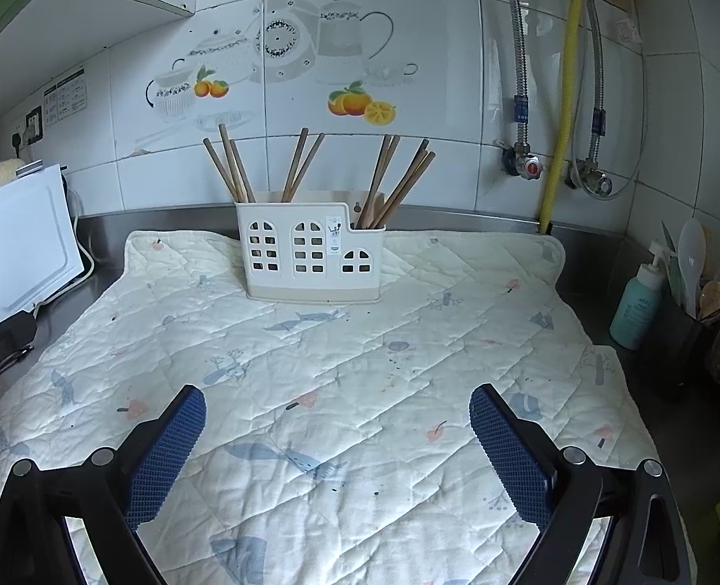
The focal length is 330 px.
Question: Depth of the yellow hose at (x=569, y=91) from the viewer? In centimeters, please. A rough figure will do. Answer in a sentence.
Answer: The distance between the lens and the yellow hose at (x=569, y=91) is 34 cm.

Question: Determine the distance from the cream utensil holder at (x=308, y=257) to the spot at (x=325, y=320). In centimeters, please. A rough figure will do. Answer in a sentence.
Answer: The real-world distance between the cream utensil holder at (x=308, y=257) and the spot at (x=325, y=320) is approximately 8 cm.

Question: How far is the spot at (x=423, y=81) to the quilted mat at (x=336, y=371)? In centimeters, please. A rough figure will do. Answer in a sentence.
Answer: The 3D distance between the spot at (x=423, y=81) and the quilted mat at (x=336, y=371) comes to 41 cm.

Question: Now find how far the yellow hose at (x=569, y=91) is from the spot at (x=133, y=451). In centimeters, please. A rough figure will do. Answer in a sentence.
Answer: The straight-line distance between the spot at (x=133, y=451) and the yellow hose at (x=569, y=91) is 56 cm.

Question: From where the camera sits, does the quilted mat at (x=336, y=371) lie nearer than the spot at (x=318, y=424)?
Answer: No.

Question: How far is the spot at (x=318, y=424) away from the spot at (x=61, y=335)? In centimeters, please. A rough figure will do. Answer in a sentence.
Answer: Measured point to point, the spot at (x=318, y=424) and the spot at (x=61, y=335) are 45 cm apart.

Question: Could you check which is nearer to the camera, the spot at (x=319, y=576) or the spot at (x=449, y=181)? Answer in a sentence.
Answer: Between the spot at (x=319, y=576) and the spot at (x=449, y=181), the one more in the foreground is the spot at (x=319, y=576).

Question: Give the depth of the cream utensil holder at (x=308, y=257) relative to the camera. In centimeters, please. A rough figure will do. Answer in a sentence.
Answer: The image puts the cream utensil holder at (x=308, y=257) at a depth of 42 cm.

